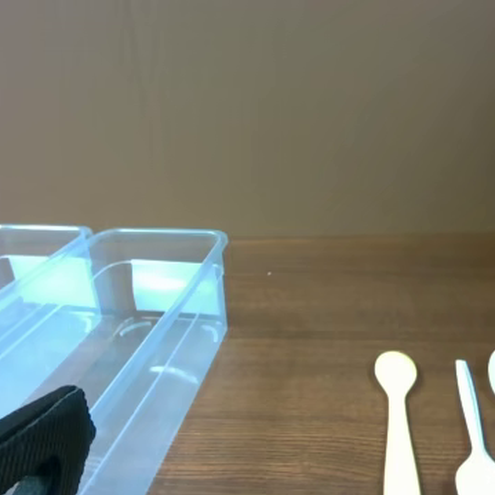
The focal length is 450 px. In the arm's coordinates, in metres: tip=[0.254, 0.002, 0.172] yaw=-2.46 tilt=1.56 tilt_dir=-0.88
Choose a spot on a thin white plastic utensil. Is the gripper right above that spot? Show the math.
Thin white plastic utensil: at (395, 366)
Going straight down, the gripper lands: below the image
Offset right in the image ≈ 0.067 m
Offset up in the image ≈ 0.228 m
Image right, in the arm's axes = (cos(yaw), sin(yaw)) = (cos(-2.46), sin(-2.46)) = (-0.777, -0.630)
Image up, in the arm's axes = (-sin(yaw), cos(yaw)) = (0.630, -0.777)
Move = offset right × image right + offset up × image up = 0.067 × (-0.777, -0.630) + 0.228 × (0.630, -0.777) = (0.092, -0.219) m
Goal = tip + move = (0.254, 0.002) + (0.092, -0.219) = (0.346, -0.217) m
Length of the move = √(0.092² + (-0.219)²) = 0.238 m
Lined up (within 0.02 m)? 0.238 ≥ 0.02, so no
